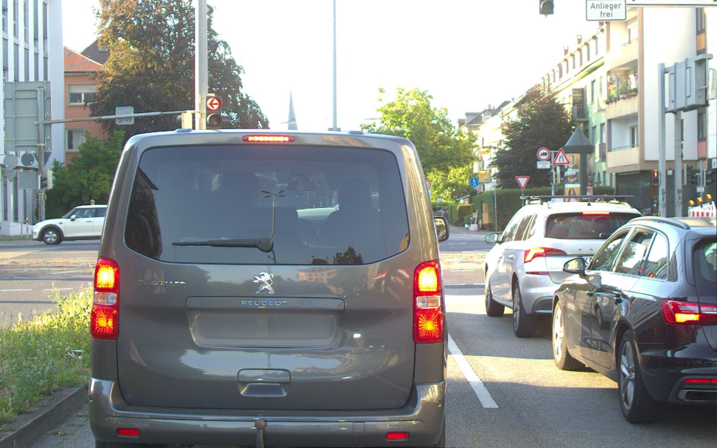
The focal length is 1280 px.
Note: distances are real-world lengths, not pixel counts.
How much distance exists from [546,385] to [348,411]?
5.04 meters

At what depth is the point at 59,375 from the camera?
9060mm

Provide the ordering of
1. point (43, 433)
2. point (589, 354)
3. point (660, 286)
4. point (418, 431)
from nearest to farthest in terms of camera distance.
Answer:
point (418, 431), point (43, 433), point (660, 286), point (589, 354)

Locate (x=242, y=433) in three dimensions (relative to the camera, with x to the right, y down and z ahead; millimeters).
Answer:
(-545, 1022, 6152)

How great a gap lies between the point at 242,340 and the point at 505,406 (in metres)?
3.93

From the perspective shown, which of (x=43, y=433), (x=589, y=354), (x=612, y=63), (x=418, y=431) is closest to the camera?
(x=418, y=431)

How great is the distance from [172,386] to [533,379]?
220 inches

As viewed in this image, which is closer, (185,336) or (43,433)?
(185,336)

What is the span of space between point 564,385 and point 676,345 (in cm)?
287

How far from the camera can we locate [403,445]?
624 cm

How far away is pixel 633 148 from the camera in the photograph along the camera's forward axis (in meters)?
74.1

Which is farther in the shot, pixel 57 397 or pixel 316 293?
pixel 57 397

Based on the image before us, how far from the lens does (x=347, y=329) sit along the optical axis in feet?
20.5

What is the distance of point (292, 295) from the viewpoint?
20.5 ft

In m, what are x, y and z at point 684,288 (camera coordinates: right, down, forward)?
(2.12, 0.44, 8.24)

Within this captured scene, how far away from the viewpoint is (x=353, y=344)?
6283mm

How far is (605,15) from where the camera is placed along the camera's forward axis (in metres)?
22.9

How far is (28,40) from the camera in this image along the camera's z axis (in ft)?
256

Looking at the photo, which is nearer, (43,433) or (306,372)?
(306,372)

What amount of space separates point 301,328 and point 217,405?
0.55 meters

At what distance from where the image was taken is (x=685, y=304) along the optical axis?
814 cm

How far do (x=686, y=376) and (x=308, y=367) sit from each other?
2.92 m

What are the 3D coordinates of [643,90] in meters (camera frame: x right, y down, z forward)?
(15.25, -6.78, 68.00)
